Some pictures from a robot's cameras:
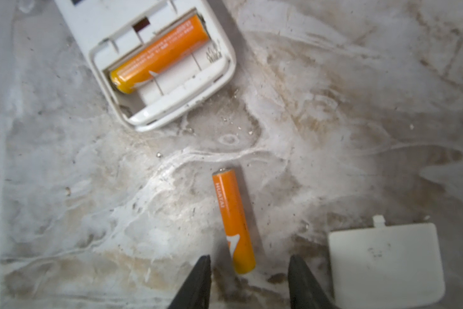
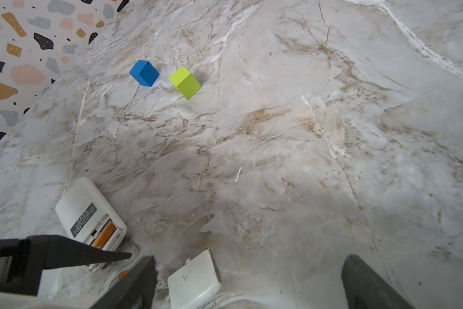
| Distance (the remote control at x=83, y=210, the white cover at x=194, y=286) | 18.3 cm |
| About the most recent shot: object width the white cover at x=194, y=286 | 4.8 cm |
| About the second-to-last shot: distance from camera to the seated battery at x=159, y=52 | 8.5 cm |
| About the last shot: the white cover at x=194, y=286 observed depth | 19.3 cm |
